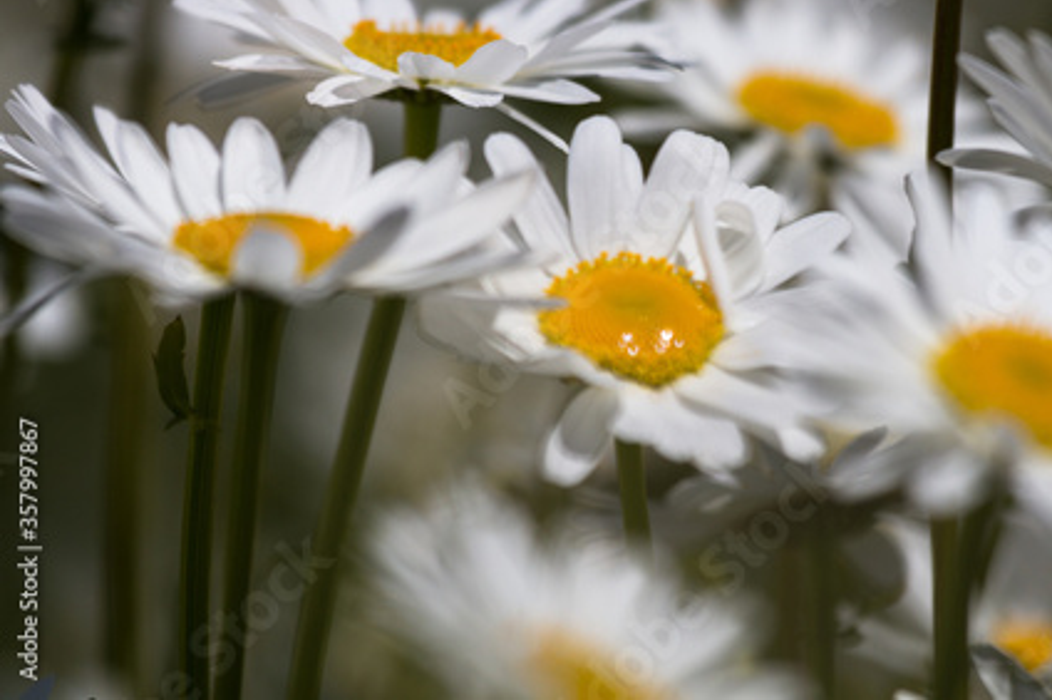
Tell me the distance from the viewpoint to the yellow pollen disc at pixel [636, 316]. Approx. 22.2 cm.
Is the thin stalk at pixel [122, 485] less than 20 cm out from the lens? Nope.
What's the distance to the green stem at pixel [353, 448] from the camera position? Approx. 21.9 cm.
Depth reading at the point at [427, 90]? Approx. 23.8 cm.
